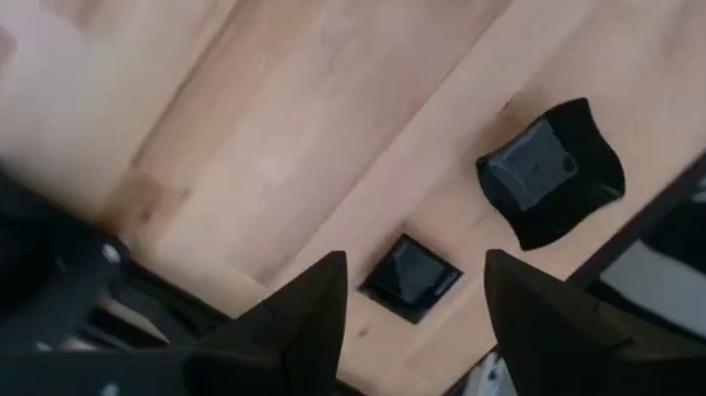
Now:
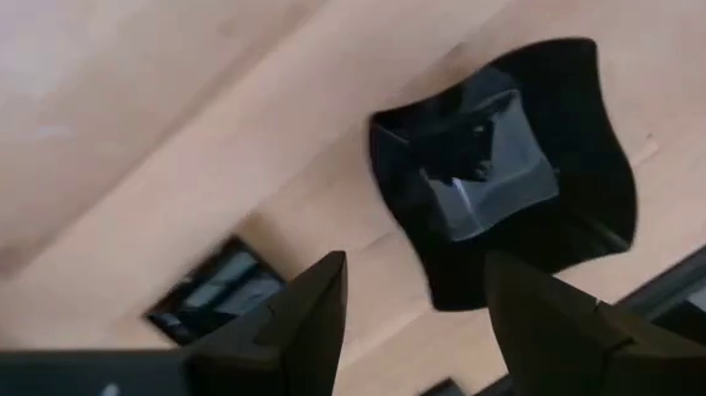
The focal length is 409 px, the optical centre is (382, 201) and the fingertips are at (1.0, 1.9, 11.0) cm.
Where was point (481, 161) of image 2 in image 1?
[534, 168]
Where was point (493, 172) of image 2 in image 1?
[541, 172]
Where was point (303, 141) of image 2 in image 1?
[429, 174]
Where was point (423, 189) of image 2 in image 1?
[501, 187]
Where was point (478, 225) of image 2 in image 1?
[535, 199]
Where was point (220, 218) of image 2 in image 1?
[389, 225]
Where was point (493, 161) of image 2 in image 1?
[540, 167]
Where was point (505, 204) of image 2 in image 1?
[550, 187]
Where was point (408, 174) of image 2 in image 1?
[495, 182]
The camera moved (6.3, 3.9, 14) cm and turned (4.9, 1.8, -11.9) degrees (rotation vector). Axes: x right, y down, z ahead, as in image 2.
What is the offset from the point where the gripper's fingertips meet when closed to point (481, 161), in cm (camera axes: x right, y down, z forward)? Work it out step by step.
Match in image 1: (534, 168)
Lens distortion: small
Corrected for the turn = (534, 168) rotated by (-4.9, -1.8, 11.9) degrees = (520, 233)
Disparity in y = 233 - 161 = 72 px
Pixels from centre = 233 - 201 = 32 px
Depth = (focal length * move down - pixels from centre * move ahead) / disparity = (409 * 3.9 - 32 * 14) / 72 = (1595.1 - 448) / 72 = 1147.1 / 72 = 15.9 cm
Right of the camera = (x - centre x) * depth / focal length = (481 - 382) * 15.9 / 409 = 3.8 cm
Down from the camera = (y - centre y) * depth / focal length = (161 - 201) * 15.9 / 409 = -1.6 cm
Offset = (right, down, depth) - fingertips = (3.8, -1.6, 15.9) - (1.0, 1.9, 11.0) = (2.8, -3.5, 4.9) cm
Between the fingers? no
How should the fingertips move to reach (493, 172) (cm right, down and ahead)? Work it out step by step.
Match in image 1: (541, 172)
Lens distortion: small
Corrected for the turn = (541, 172) rotated by (-4.9, -1.8, 11.9) degrees = (526, 239)
Disparity in y = 239 - 172 = 67 px
Pixels from centre = 239 - 201 = 38 px
Depth = (focal length * move down - pixels from centre * move ahead) / disparity = (409 * 3.9 - 38 * 14) / 67 = (1595.1 - 532) / 67 = 1063.1 / 67 = 15.9 cm
Right of the camera = (x - centre x) * depth / focal length = (493 - 382) * 15.9 / 409 = 4.3 cm
Down from the camera = (y - centre y) * depth / focal length = (172 - 201) * 15.9 / 409 = -1.1 cm
Offset = (right, down, depth) - fingertips = (4.3, -1.1, 15.9) - (1.0, 1.9, 11.0) = (3.3, -3.0, 4.9) cm
Between the fingers? no
